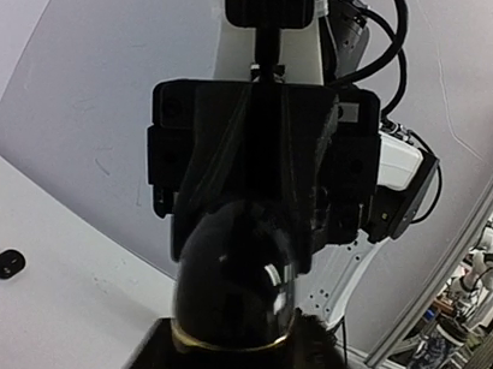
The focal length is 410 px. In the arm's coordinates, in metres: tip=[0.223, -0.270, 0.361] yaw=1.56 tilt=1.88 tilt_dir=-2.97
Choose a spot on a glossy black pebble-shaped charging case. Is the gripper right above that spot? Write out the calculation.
Glossy black pebble-shaped charging case: at (231, 283)
Going straight down, the gripper lands at: (236, 336)
Offset right in the image ~ -0.014 m
Offset up in the image ~ -0.022 m, after correcting for the viewing angle (in raw pixels, the point is above the landing spot)
Image right, in the arm's axes = (cos(yaw), sin(yaw)) = (cos(1.56), sin(1.56)) = (0.011, 1.000)
Image up, in the arm's axes = (-sin(yaw), cos(yaw)) = (-1.000, 0.011)
Move = offset right * image right + offset up * image up = -0.014 * (0.011, 1.000) + (-0.022) * (-1.000, 0.011) = (0.022, -0.014) m
Target = tip + move = (0.223, -0.270) + (0.022, -0.014) = (0.245, -0.284) m
Distance to move = sqrt(0.022**2 + (-0.014)**2) = 0.026 m
Lined up (within 0.02 m)? 0.026 >= 0.02, so no
